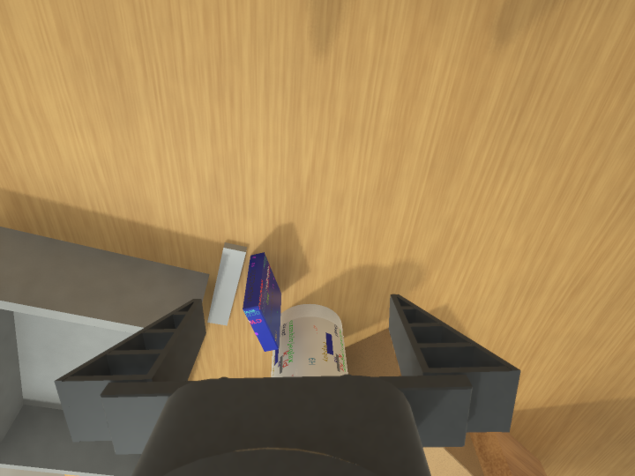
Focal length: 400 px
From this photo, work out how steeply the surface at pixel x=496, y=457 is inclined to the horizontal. ~90°
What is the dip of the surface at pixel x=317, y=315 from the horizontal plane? ~89°
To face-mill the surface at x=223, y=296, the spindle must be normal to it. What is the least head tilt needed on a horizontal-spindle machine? ~90°
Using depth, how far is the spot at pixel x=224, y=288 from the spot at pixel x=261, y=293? ~6.0 cm
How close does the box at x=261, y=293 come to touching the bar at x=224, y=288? ~0.4 cm
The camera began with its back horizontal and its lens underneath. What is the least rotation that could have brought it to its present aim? ~36°
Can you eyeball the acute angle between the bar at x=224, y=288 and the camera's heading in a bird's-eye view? ~20°
